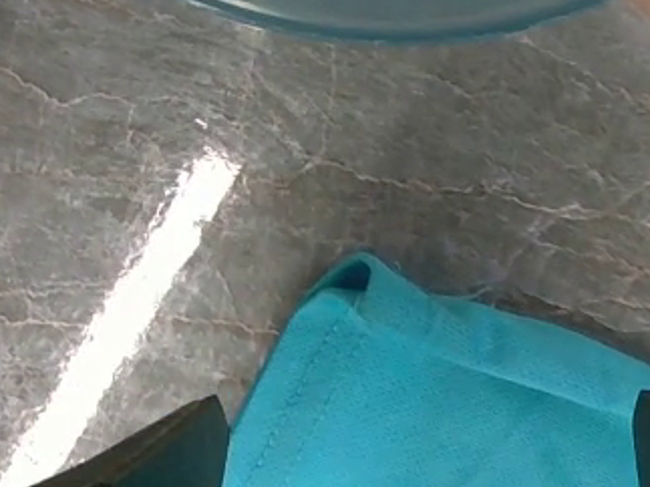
The front-to-back separation from the surface at 91,485 back to the surface at 236,347 is 9.5 centimetres.
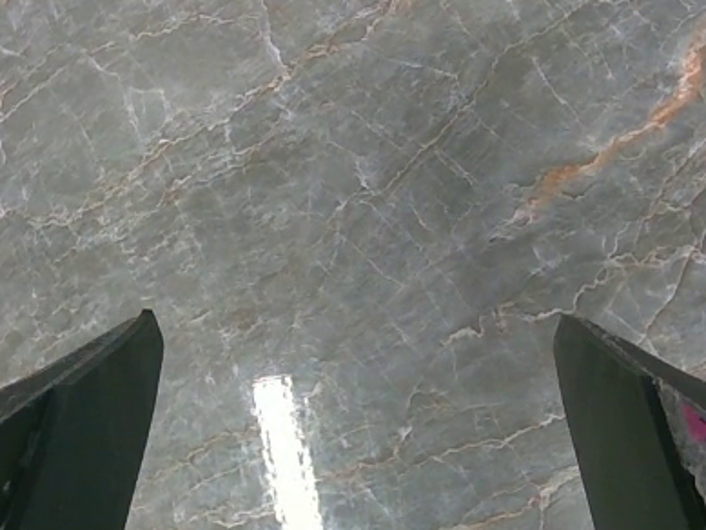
The front-to-back separation from the surface at 690,467 back to the surface at 396,33 is 19.1 centimetres.
